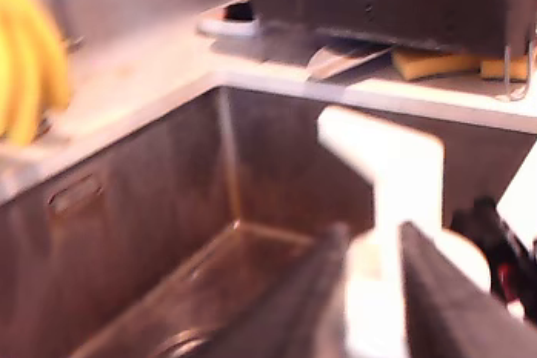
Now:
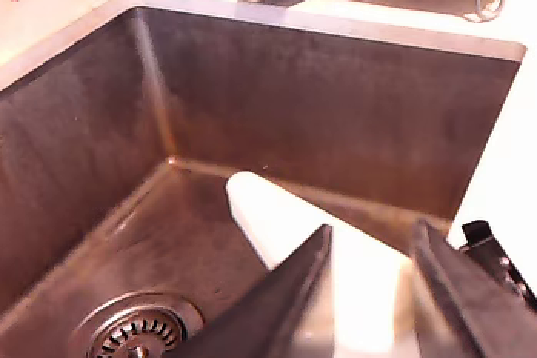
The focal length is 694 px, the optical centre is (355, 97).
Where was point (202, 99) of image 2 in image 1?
[269, 167]
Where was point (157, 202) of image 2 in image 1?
[223, 257]
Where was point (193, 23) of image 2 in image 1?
[267, 100]
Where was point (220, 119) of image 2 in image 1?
[283, 185]
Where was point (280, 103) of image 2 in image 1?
[336, 171]
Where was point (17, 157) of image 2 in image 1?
[117, 200]
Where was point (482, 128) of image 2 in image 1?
hidden
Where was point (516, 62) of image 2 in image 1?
out of view
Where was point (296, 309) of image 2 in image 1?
on the gripper
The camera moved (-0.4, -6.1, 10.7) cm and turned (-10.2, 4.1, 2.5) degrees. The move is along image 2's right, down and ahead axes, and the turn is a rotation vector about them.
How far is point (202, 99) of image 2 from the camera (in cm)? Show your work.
In image 1: (269, 167)
Lens distortion: small
With the camera's turn undone = (269, 167) rotated by (10.2, -4.1, -2.5) degrees = (219, 48)
Disparity in y = 48 - 99 = -51 px
Pixels from centre = 48 - 97 = -49 px
Depth = (focal length * move down - pixels from centre * move ahead) / disparity = (694 * (-6.1) - (-49) * 10.7) / (-51) = (-4233.4 - (-524.3)) / (-51) = -3709.1 / (-51) = 72.7 cm
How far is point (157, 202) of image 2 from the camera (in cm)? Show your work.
In image 1: (223, 257)
Lens distortion: small
With the camera's turn undone = (223, 257) rotated by (10.2, -4.1, -2.5) degrees = (179, 139)
Disparity in y = 139 - 202 = -63 px
Pixels from centre = 139 - 97 = 42 px
Depth = (focal length * move down - pixels from centre * move ahead) / disparity = (694 * (-6.1) - 42 * 10.7) / (-63) = (-4233.4 - 449.4) / (-63) = -4682.8 / (-63) = 74.3 cm
